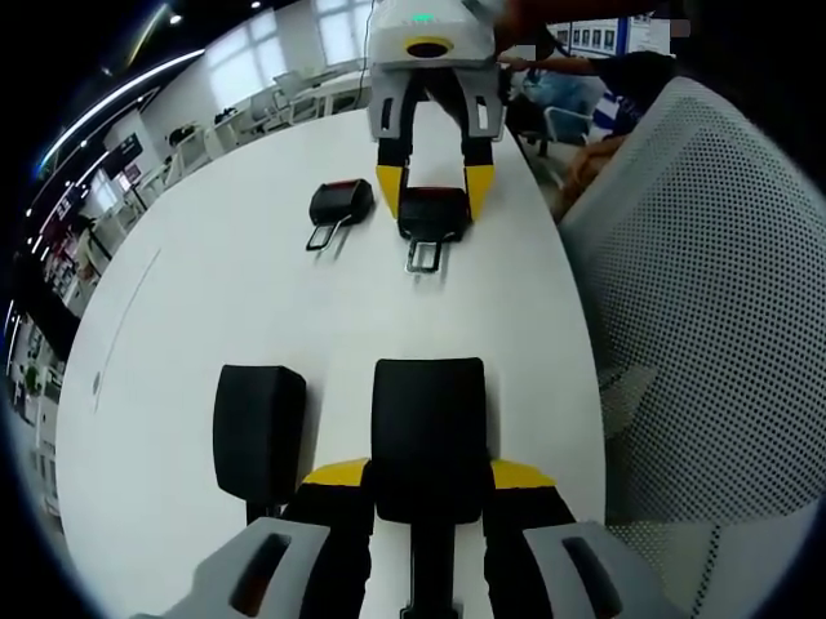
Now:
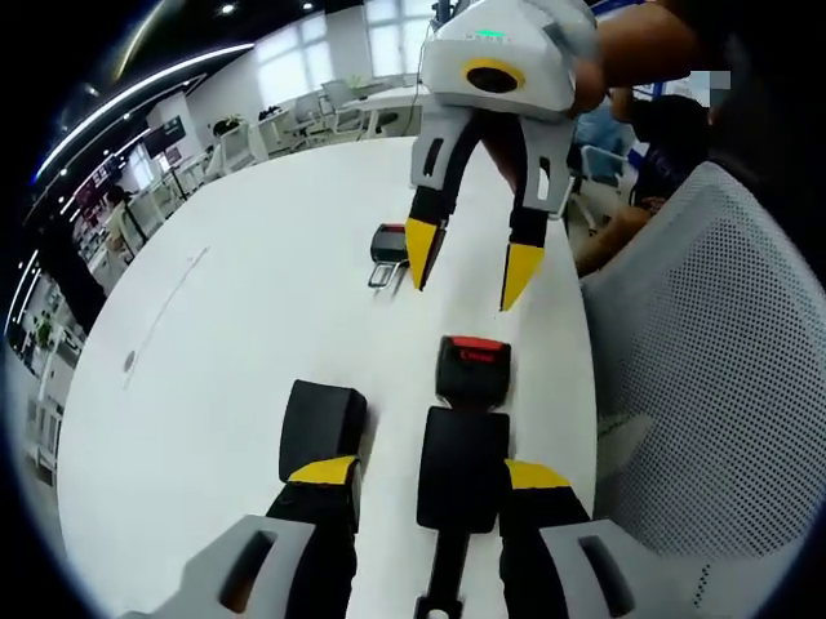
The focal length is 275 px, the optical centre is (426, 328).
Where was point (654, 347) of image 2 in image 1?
[648, 281]
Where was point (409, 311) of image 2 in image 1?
[354, 267]
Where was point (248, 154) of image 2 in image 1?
[206, 158]
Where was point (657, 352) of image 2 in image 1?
[653, 286]
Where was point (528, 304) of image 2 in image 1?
[490, 249]
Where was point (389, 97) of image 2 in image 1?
[342, 81]
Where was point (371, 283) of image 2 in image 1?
[310, 246]
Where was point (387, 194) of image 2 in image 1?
[332, 162]
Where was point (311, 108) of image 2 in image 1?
[266, 105]
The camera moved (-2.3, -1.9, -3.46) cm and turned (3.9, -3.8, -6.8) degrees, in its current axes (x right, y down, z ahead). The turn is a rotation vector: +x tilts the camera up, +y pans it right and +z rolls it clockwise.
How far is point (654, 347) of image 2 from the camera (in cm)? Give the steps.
In image 1: (648, 281)
Lens distortion: too large to triangulate
Estimated depth ≈ 16.1 cm
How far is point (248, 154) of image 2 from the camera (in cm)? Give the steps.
In image 1: (206, 158)
Lens distortion: too large to triangulate
Estimated depth ≈ 201.3 cm
